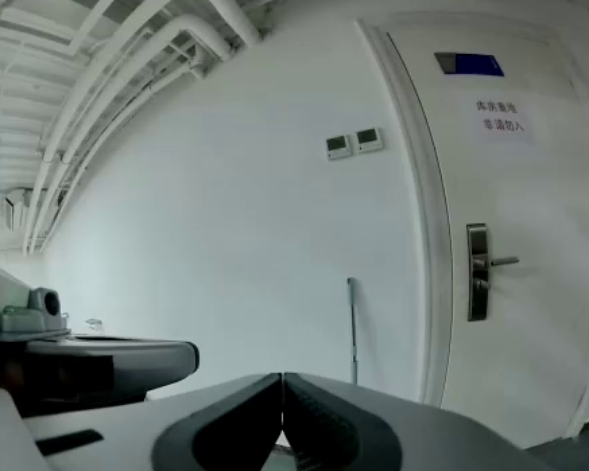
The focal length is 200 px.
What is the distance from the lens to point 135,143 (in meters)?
1.212

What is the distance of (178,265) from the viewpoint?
1.008m

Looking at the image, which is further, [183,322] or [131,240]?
[131,240]

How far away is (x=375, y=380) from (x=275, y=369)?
1.462ft

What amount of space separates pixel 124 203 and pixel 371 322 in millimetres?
1721

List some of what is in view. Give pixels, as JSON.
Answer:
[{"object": "blue plate", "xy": [471, 63]}, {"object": "door", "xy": [518, 324]}]

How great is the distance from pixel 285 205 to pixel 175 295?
0.805 meters

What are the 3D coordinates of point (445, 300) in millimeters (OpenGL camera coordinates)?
(530, -211, -594)

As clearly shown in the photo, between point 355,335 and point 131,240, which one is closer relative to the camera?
point 355,335

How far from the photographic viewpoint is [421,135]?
0.634 metres

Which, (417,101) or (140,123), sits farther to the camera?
(140,123)

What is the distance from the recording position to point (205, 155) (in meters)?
0.961

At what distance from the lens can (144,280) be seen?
3.714 ft

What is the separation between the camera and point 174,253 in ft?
3.348

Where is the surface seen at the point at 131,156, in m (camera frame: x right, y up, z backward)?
(-1.171, 0.616, -1.223)

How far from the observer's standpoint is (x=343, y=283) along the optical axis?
73.2cm

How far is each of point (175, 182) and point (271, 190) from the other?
0.601 meters

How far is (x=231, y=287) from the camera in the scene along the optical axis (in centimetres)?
88.8
